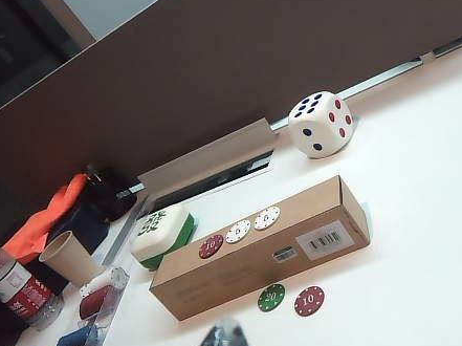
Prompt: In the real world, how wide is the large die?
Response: 10.8 cm.

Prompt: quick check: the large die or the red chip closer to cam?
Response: The red chip.

